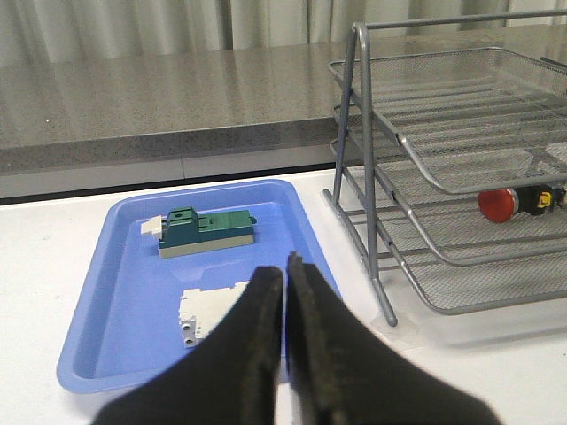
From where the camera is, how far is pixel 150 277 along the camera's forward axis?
517 millimetres

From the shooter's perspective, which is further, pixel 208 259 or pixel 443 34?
pixel 443 34

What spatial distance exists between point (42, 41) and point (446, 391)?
4.497 feet

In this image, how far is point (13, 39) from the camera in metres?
1.165

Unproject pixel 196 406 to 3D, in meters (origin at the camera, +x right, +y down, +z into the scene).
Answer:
(-0.012, 0.029, 0.059)

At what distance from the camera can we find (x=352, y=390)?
0.062 m

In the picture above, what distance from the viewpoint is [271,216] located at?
2.030 feet

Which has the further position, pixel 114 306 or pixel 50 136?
pixel 50 136

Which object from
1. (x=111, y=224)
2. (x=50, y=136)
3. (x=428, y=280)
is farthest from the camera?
(x=50, y=136)

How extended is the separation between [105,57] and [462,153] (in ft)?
3.409

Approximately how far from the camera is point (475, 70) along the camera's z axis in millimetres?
633

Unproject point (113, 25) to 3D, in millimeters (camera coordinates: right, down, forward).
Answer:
(-444, -437, 1140)

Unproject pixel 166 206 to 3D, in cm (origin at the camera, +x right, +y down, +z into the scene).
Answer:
(-17.0, 2.0, 63.2)

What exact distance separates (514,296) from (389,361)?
1.434 feet

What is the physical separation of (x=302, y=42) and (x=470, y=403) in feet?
4.147

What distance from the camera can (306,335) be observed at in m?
0.082

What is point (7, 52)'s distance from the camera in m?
1.165

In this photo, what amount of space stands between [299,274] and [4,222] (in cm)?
68.2

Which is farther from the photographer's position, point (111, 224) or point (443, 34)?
point (443, 34)

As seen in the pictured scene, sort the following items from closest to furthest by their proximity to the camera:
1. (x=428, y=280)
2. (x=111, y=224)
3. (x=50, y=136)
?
(x=428, y=280) < (x=111, y=224) < (x=50, y=136)

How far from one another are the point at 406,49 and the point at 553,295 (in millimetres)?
855

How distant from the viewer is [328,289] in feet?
0.324

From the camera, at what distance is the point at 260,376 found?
7.2 cm
